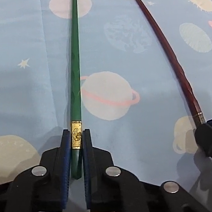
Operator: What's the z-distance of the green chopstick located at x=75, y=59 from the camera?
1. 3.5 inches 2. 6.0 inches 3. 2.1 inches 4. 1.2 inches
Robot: 2
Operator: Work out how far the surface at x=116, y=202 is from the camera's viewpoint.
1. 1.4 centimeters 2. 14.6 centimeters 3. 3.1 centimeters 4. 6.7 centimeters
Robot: 4
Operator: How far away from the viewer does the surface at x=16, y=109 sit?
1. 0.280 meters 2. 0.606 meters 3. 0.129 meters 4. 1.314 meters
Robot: 3
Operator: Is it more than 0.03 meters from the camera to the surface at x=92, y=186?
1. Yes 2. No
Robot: 1
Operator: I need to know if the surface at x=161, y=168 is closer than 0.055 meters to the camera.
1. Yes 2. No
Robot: 2
